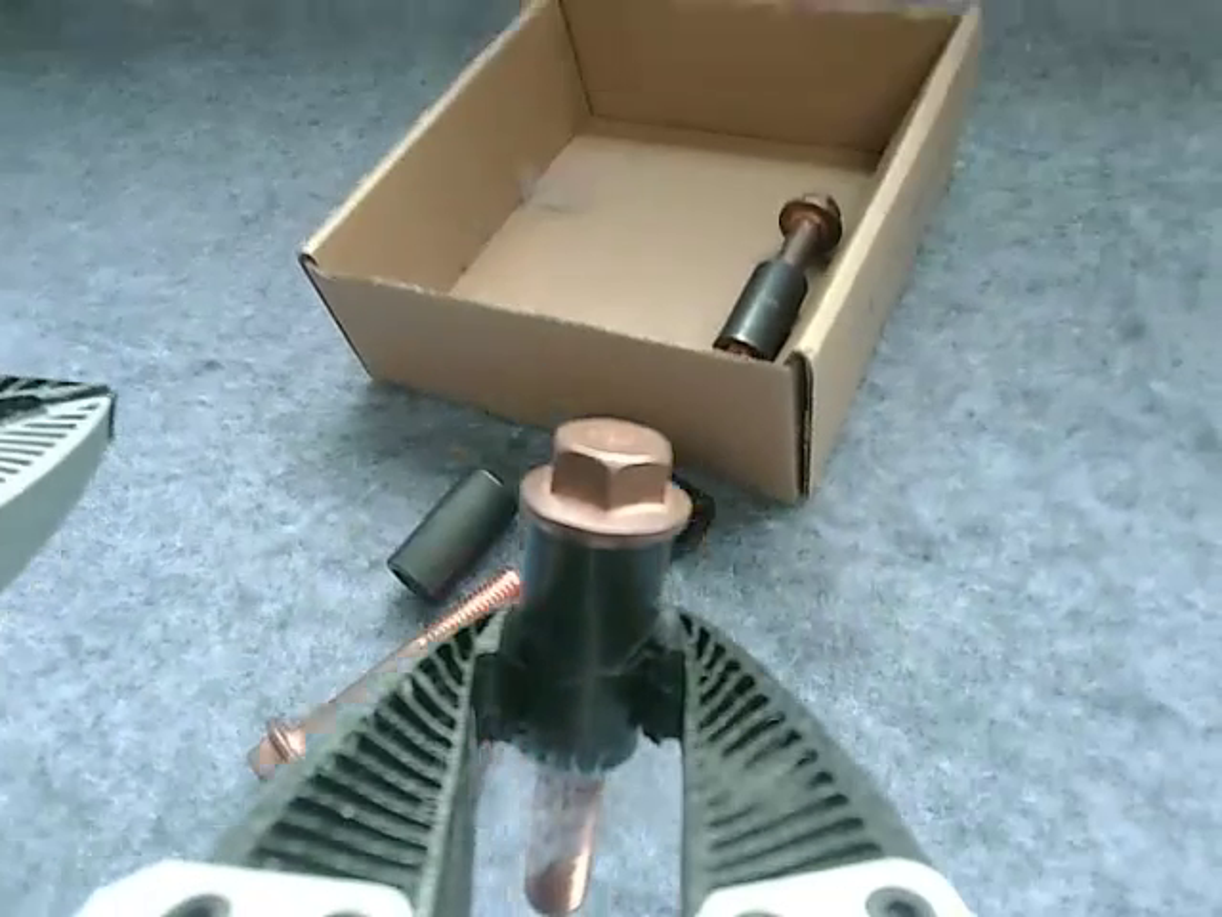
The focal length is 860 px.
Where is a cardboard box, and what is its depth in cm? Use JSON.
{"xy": [556, 365], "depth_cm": 22.4}
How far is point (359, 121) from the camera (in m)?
0.39
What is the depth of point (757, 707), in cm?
9.7
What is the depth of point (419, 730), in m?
0.09
